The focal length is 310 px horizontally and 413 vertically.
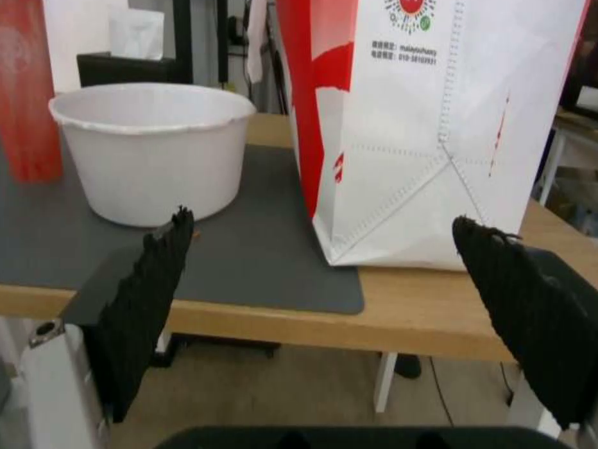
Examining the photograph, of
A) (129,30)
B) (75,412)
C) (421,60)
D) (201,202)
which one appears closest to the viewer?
(75,412)

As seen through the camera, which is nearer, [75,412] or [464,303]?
[75,412]

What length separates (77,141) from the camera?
0.307 meters

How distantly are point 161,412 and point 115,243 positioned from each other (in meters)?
0.930

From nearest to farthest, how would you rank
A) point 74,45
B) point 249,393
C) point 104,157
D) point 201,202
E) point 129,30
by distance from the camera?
point 104,157
point 201,202
point 129,30
point 74,45
point 249,393

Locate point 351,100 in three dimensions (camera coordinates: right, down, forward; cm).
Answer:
(4.6, -8.2, 27.2)

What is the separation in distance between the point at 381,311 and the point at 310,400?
99.3 cm

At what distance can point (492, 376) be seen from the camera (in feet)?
4.490

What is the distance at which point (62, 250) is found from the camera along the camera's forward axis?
0.311 meters

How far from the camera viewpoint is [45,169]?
1.346ft

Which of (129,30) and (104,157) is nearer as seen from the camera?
(104,157)

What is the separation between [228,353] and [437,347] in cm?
113.5

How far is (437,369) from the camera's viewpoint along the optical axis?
4.476 ft

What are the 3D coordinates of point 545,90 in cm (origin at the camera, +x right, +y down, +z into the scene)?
(22.3, -9.1, 28.0)

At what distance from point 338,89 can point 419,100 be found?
72 mm

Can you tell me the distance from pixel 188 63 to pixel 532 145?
921 mm

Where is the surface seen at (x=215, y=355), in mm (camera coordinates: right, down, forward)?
(-342, 403, 1274)

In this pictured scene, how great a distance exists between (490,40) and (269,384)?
114.4 cm

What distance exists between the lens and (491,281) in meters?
0.101

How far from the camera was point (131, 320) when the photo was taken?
0.081 meters

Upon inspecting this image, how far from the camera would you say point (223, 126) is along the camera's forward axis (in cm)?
33.4

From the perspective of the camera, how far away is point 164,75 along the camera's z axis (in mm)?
695

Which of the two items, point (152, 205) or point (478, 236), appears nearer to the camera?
point (478, 236)
